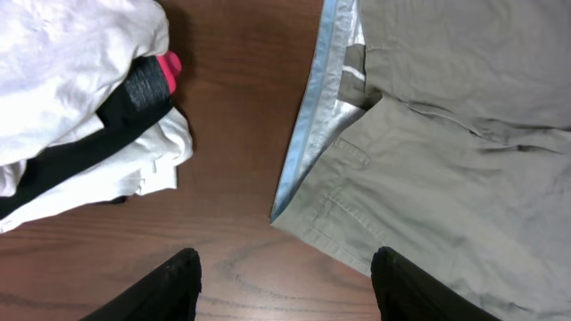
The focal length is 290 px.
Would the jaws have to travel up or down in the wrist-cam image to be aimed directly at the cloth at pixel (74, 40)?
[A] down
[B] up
B
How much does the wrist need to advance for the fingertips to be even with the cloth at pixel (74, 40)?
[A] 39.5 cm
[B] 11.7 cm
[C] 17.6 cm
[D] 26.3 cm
C
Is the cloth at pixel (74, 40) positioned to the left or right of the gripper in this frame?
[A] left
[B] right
A
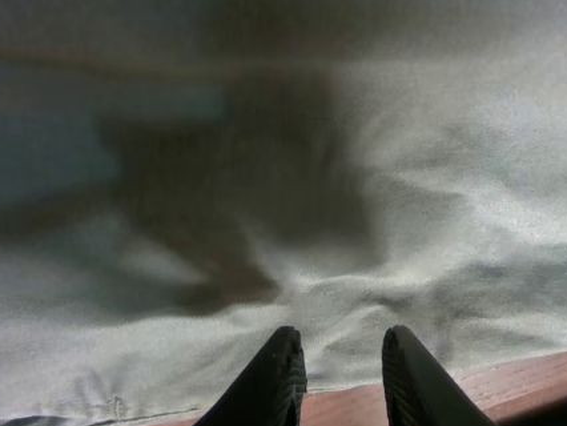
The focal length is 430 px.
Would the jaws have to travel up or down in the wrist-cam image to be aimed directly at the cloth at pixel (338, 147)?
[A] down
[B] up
B
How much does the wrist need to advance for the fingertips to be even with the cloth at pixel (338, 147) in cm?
1.0 cm
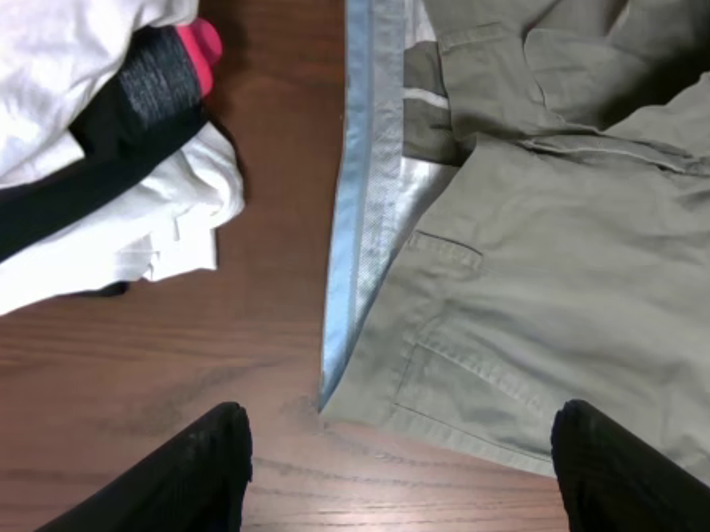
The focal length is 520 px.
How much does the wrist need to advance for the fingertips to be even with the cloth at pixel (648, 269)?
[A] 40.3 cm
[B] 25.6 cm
B
